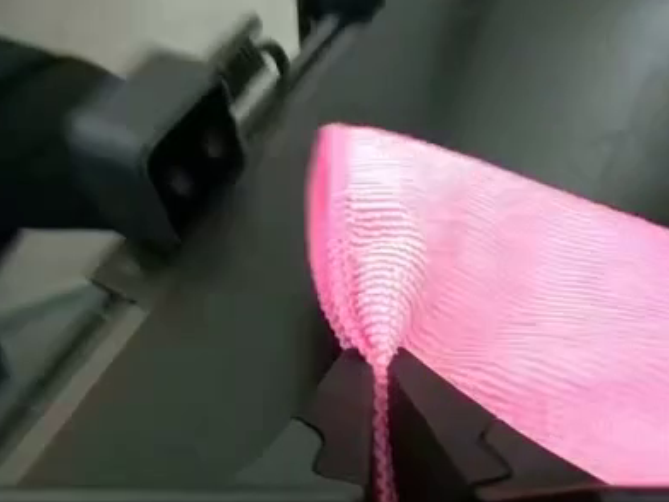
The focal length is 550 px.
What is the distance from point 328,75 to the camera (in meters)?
0.238

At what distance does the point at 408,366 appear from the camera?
9.5 centimetres

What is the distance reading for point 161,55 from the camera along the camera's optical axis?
6.59 inches

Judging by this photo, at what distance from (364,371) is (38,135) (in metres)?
0.479

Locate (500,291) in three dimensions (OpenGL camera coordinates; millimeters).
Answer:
(46, -11, -154)

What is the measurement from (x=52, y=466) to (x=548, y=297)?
0.144 m

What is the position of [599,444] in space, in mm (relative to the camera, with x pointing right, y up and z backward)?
(66, -48, -137)

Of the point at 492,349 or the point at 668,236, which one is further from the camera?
the point at 668,236

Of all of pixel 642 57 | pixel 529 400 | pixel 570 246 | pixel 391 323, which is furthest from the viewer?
pixel 642 57

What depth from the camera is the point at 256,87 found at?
221mm

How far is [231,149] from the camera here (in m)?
0.184

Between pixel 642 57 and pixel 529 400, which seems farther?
pixel 642 57

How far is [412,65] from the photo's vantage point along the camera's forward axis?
24.4cm

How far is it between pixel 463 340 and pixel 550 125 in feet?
0.403

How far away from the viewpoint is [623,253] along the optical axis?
0.168 meters

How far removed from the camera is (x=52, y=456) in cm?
14.6

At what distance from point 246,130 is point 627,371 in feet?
0.504

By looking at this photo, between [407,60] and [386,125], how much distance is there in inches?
1.65

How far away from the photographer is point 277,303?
176mm

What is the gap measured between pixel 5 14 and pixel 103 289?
6.034 ft

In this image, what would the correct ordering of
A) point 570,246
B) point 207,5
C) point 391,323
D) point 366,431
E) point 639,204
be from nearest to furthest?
point 366,431 < point 391,323 < point 570,246 < point 639,204 < point 207,5

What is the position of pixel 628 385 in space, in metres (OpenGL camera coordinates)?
(0.078, -0.036, -0.147)

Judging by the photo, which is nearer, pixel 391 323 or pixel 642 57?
pixel 391 323
